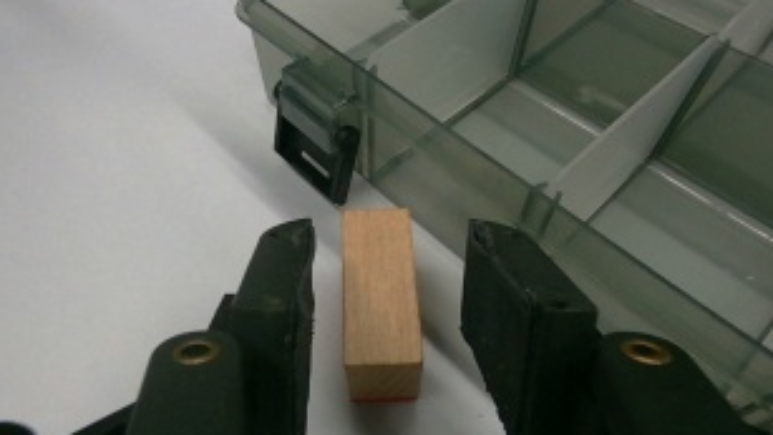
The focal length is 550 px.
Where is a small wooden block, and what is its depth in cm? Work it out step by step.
Pixel: (383, 335)
Edge pixels: (344, 308), (417, 303)
Size in the image = sqrt((417 - 344)^2 + (308 - 303)^2) = 73 px
Real size ≈ 1.3 cm
Depth = focal length * real size / size in the image = 550 * 1.3 / 73 = 9.8 cm
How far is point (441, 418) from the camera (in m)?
0.117
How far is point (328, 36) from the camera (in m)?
0.173
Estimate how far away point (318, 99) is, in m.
0.127
